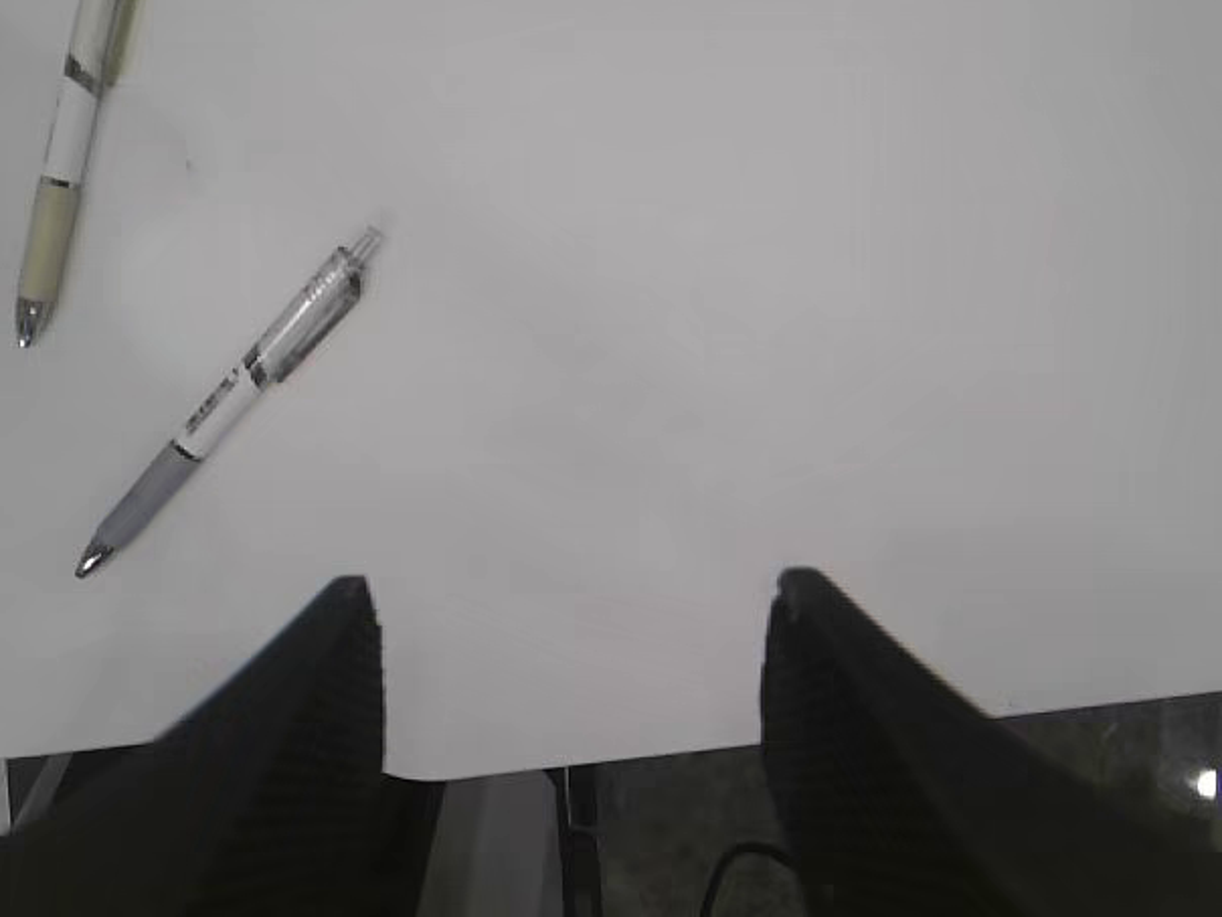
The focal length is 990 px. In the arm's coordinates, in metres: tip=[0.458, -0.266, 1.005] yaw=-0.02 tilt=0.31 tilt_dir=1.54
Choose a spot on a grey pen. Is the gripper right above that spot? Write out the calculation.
Grey pen: at (231, 401)
Where the gripper would land: (553, 390)
Offset right in the picture ≈ -0.105 m
Offset up in the picture ≈ -0.003 m
Picture right, in the arm's axes = (cos(yaw), sin(yaw)) = (cos(-0.02), sin(-0.02)) = (1.000, -0.020)
Picture up, in the arm's axes = (-sin(yaw), cos(yaw)) = (0.020, 1.000)
Move = offset right × picture right + offset up × picture up = -0.105 × (1.000, -0.020) + (-0.003) × (0.020, 1.000) = (-0.105, -0.001) m
Target = tip + move = (0.458, -0.266) + (-0.105, -0.001) = (0.353, -0.267) m
Length of the move = √((-0.105)² + (-0.001)²) = 0.105 m
Lined up (within 0.02 m)? 0.105 ≥ 0.02, so no
